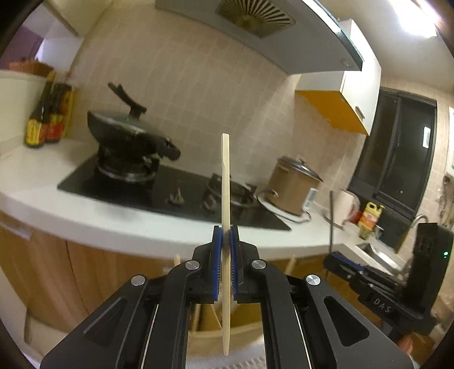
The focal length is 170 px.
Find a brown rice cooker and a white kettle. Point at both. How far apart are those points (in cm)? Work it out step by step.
Brown rice cooker: pixel (294, 183), depth ≈ 78.9 cm
White kettle: pixel (346, 203), depth ≈ 93.7 cm
Gap in the image plane ≈ 46.5 cm
Depth gap = 93.7 - 78.9 = 14.8 cm
Distance = √(gap in the image plane² + depth gap²) = √(46.5² + 14.8²) = 48.8 cm
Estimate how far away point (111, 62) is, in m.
0.513
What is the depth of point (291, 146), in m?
1.098
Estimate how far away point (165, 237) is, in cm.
31.2
